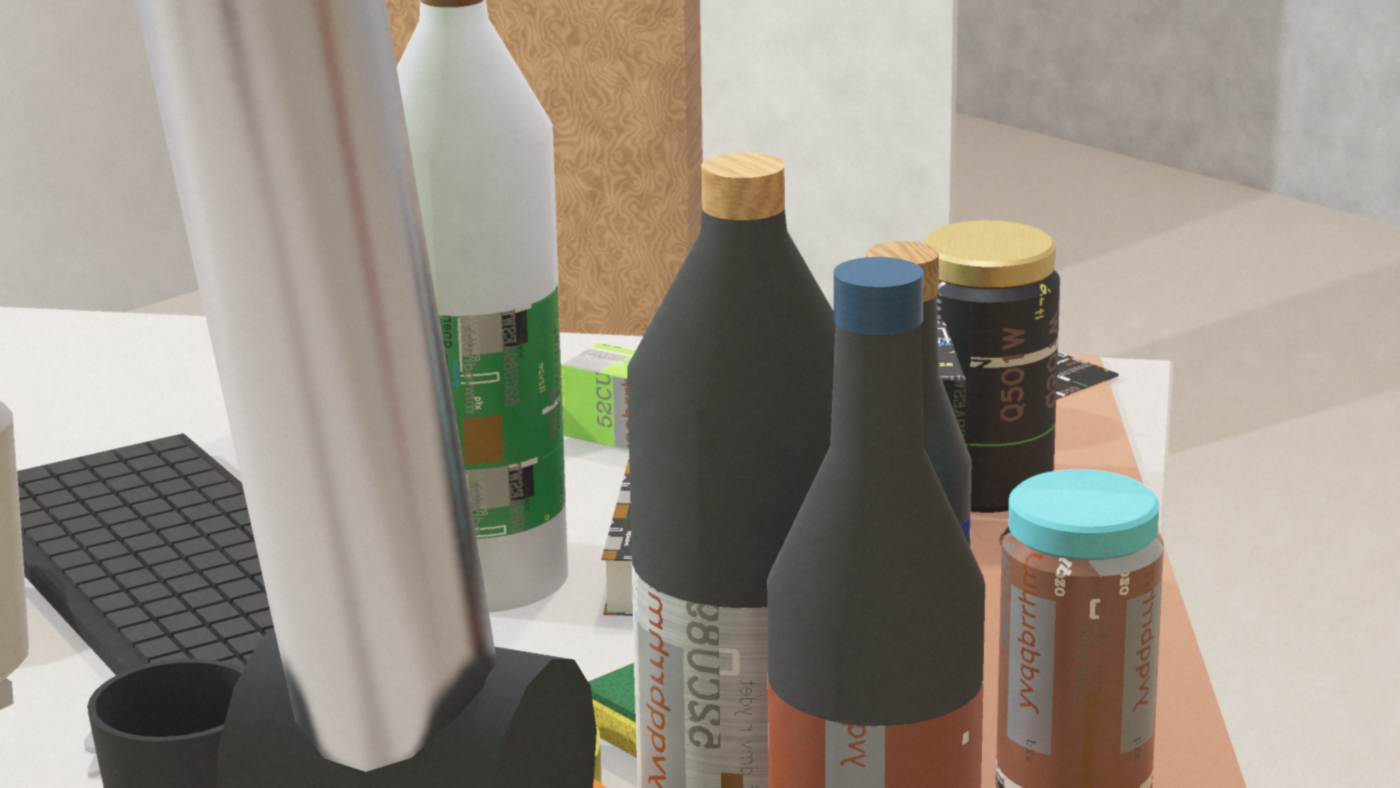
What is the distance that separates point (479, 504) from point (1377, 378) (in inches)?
103.31

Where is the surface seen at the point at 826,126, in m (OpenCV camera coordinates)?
(0.142, -0.301, 3.282)

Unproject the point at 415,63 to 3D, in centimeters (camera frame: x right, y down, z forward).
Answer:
(-13.1, -15.3, 134.8)

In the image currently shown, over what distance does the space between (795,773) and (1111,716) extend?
223mm

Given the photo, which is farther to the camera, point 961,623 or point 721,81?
point 721,81

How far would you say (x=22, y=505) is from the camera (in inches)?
59.50

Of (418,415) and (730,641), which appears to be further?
(730,641)

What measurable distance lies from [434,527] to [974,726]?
0.24 meters

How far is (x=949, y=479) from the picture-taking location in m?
1.22

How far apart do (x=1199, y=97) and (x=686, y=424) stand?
3672 millimetres

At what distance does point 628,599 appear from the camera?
1413mm

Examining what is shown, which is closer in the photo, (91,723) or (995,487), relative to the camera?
(91,723)

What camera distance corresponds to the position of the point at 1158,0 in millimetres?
4609

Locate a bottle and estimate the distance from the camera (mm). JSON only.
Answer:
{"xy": [876, 575], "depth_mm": 983}

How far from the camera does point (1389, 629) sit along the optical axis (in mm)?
3157

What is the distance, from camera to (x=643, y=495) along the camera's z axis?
1078mm

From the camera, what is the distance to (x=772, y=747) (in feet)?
3.38

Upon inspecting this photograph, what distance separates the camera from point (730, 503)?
1.05m
